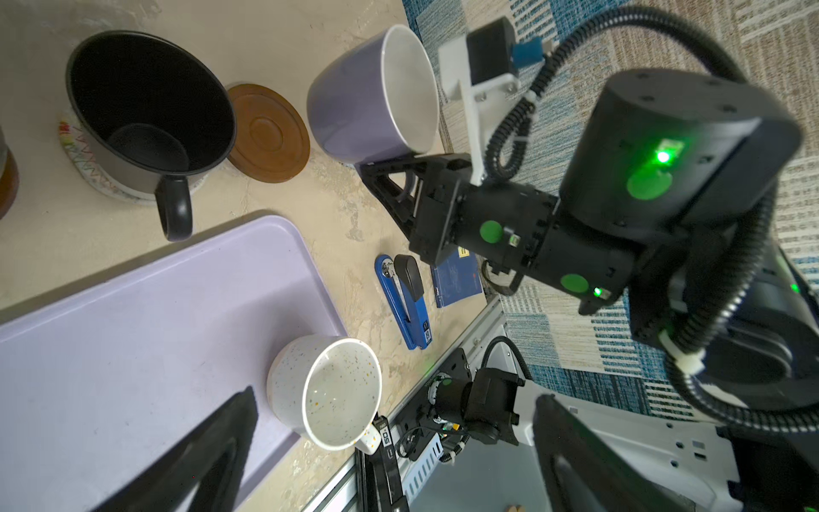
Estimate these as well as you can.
<question>What planar nudge makes the fingers point straight at the wooden coaster located at column 271, row 148?</question>
<answer>14.7 cm to the left, then 3.4 cm up</answer>
<question>Where is the speckled white cup located at column 325, row 370 left-right relative to the gripper fingers, and how far?</question>
<answer>8.0 cm to the left</answer>
<question>Is the wooden coaster located at column 271, row 148 beyond where the jaws end up after a 14 cm advance along their pointing direction? (Y/N)</question>
<answer>Y</answer>
<question>Along the gripper's pointing direction, would the speckled white cup located at column 325, row 370 lie beyond a 10 cm advance? (Y/N)</question>
<answer>Y</answer>
